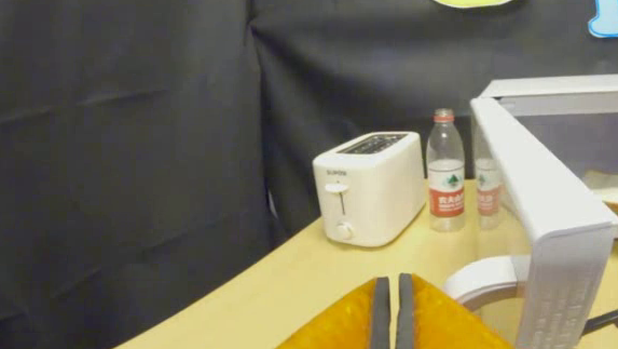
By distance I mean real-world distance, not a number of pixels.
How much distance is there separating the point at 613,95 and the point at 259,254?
3.329ft

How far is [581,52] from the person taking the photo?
0.568 metres

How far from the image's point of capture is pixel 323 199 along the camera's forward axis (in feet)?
2.056

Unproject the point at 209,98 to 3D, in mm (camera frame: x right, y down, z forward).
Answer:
(-279, -220, 898)

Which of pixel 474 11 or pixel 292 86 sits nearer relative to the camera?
pixel 474 11

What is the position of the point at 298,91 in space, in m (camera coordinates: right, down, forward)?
(-0.037, -0.270, 0.977)

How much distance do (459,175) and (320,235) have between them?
1.028 feet

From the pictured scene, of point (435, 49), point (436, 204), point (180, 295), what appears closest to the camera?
point (436, 204)

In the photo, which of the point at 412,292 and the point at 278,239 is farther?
the point at 278,239

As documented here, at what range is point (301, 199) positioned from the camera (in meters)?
1.137

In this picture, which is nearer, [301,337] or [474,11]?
[301,337]

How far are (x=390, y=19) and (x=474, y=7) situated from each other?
0.711 feet

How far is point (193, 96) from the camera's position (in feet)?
2.822

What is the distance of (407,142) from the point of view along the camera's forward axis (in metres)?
0.656

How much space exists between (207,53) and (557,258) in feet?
3.109

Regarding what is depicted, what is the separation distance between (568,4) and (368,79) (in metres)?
0.568

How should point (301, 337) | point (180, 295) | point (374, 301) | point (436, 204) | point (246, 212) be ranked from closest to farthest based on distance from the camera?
point (301, 337) → point (374, 301) → point (436, 204) → point (180, 295) → point (246, 212)

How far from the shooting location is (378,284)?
143mm

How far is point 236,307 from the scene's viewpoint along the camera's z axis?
19.75 inches

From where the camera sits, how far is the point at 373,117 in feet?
2.919

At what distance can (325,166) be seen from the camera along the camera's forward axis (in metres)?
0.593

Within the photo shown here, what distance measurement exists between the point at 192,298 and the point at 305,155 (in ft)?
1.976

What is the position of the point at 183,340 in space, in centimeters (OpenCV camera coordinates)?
(-19.4, 27.1, 42.0)
